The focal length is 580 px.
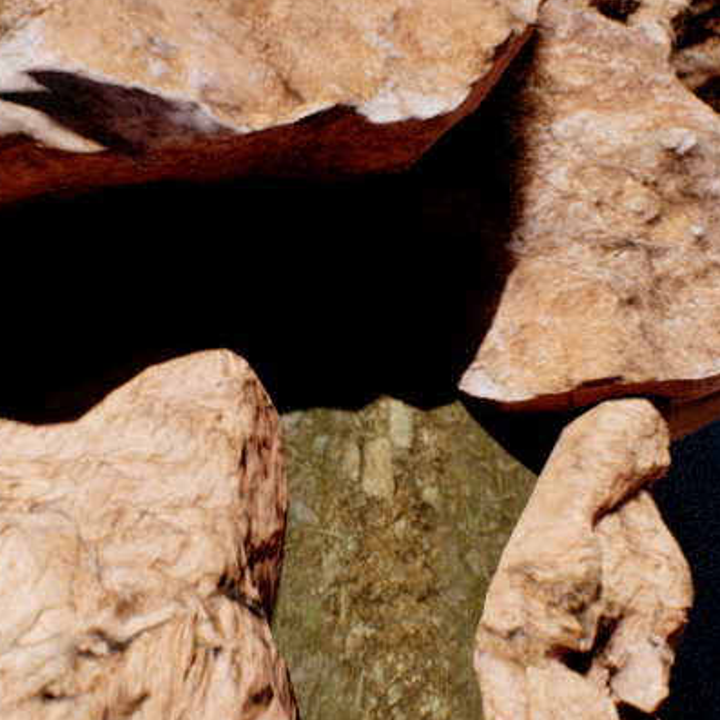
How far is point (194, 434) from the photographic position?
16.3 metres

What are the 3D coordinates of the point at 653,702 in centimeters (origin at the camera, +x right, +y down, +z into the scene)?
(1091, 1284, 2411)

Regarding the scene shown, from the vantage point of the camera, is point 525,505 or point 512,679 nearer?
point 512,679

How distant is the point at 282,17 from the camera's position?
66.2 ft

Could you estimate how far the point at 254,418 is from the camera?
724 inches

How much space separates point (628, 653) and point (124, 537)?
20.1 meters

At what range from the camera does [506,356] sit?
27859 millimetres

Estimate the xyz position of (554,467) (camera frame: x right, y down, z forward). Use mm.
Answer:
(8106, 4467, 26059)

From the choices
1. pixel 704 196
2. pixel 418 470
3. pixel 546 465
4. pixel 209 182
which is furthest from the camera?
pixel 704 196

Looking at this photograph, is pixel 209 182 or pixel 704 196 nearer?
pixel 209 182

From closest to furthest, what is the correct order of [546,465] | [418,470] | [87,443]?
[87,443] < [418,470] < [546,465]

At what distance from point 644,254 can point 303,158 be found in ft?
64.3

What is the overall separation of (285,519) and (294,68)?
15.0 meters

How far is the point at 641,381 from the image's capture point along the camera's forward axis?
2723 cm

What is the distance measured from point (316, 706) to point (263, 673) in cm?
450

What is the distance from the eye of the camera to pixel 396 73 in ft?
69.7

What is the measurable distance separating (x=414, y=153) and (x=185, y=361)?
1277 centimetres

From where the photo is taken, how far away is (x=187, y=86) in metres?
15.9

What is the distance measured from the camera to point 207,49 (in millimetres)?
17266

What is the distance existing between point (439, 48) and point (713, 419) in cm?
2783

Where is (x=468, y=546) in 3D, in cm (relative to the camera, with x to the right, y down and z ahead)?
(417, 733, 2417)

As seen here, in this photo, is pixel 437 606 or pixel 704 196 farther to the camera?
pixel 704 196

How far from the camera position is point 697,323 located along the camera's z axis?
99.5 feet
